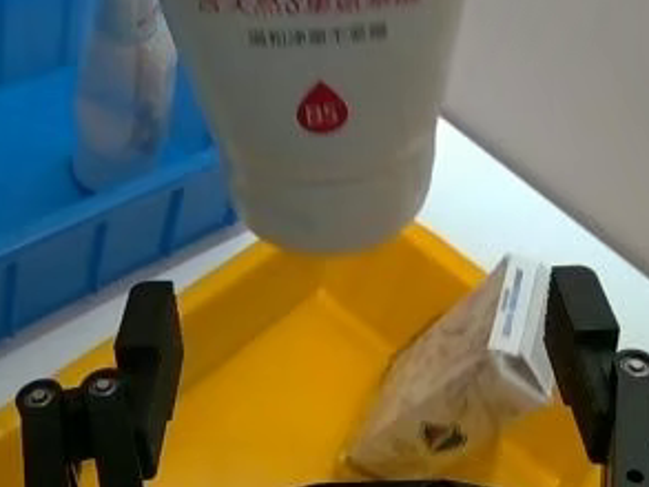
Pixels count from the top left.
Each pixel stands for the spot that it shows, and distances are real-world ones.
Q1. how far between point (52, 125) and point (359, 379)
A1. It's about 229 mm.

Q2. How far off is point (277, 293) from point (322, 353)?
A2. They're about 41 mm apart.

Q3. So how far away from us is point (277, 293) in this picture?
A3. Around 425 mm.

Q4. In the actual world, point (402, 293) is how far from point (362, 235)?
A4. Around 255 mm, point to point.

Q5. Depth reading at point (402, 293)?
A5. Somewhere near 436 mm.

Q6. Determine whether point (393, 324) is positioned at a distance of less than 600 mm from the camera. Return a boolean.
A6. true

